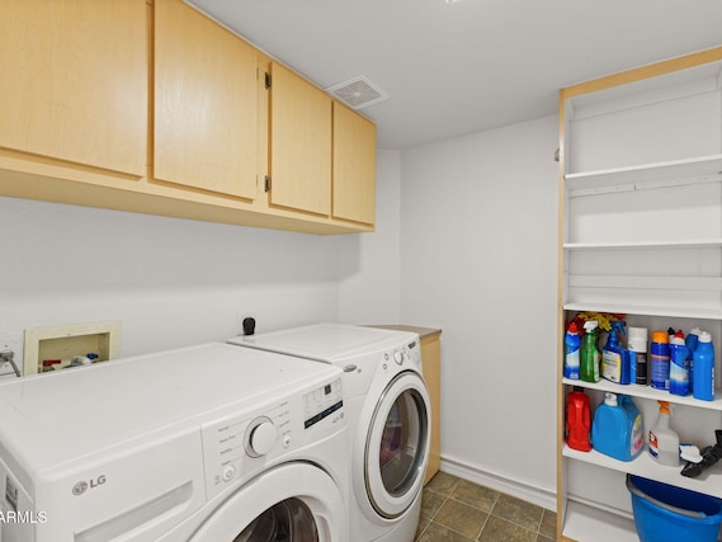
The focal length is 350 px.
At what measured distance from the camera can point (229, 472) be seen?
2.60 feet

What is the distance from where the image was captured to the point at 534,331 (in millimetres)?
2138

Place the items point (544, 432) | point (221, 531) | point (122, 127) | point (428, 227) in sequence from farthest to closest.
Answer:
point (428, 227) > point (544, 432) > point (122, 127) > point (221, 531)

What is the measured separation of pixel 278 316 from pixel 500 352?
4.63ft

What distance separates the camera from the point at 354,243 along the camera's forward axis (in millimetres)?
2623

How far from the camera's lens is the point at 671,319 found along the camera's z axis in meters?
1.73

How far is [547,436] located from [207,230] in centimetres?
223

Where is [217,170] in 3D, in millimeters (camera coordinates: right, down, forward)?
(-529, -370, 1310)

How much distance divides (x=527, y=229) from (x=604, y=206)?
41 cm

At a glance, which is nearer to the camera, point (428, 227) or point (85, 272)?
point (85, 272)

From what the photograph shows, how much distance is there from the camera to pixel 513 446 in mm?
2225

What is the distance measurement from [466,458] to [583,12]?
2480mm

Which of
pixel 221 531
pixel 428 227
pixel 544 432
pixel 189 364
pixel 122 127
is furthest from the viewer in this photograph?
pixel 428 227

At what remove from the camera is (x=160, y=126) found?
44.9 inches

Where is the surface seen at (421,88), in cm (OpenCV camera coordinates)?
(31, -93, 180)

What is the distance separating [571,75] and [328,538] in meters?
2.14

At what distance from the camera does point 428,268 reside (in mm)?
2575

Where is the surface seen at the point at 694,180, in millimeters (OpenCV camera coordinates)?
(1575, -425, 1669)

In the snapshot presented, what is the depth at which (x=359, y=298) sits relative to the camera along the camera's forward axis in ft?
8.64

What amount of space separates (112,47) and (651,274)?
2387 millimetres

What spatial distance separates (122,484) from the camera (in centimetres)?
63

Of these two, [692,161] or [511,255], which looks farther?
[511,255]

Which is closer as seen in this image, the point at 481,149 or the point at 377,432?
the point at 377,432
